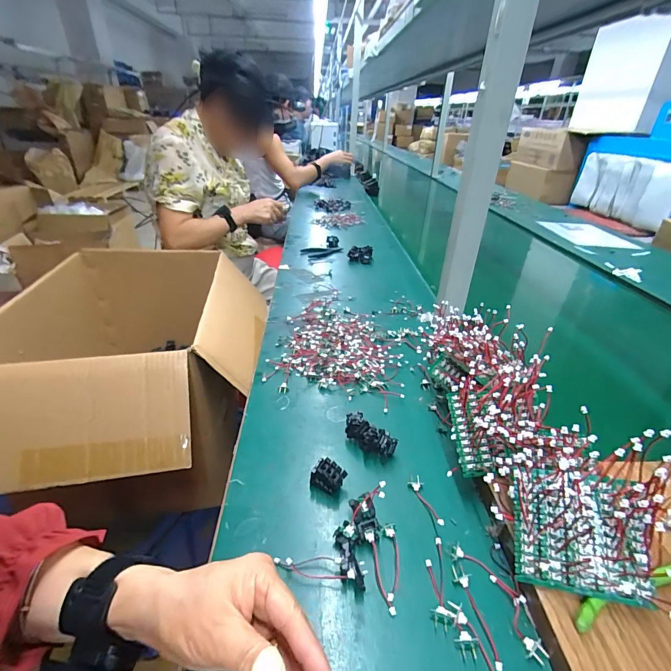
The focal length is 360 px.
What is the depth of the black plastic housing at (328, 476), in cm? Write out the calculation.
Opposite edges: (334, 461), (320, 491)
Physical size ≈ 3.4 cm
Size in the image = √((334 − 320)² + (491 − 461)²) = 33 px
Distance = focal length × physical size / size in the image = 360 × 3.4 / 33 = 37.1 cm
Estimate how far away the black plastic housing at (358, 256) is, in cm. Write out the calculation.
Opposite edges: (347, 254), (372, 254)
Physical size ≈ 6.6 cm
Size in the image = 372 − 347 = 25 px
Distance = focal length × physical size / size in the image = 360 × 6.6 / 25 = 95.0 cm
